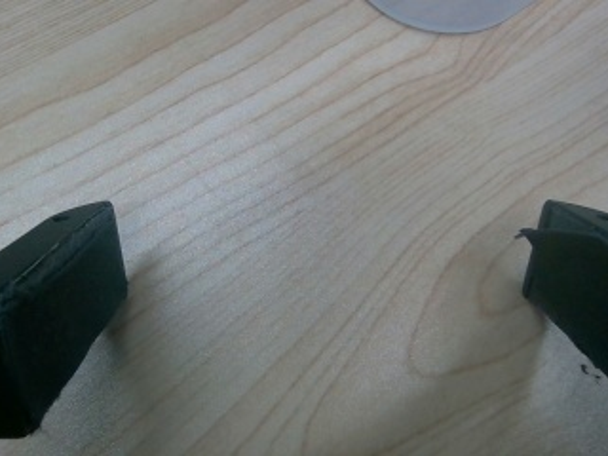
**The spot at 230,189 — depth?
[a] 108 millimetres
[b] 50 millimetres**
a

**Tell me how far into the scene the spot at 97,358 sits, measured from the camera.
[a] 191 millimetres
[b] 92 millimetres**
b

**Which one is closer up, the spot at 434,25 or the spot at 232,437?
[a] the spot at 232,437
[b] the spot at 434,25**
a

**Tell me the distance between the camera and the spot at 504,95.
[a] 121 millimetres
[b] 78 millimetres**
a

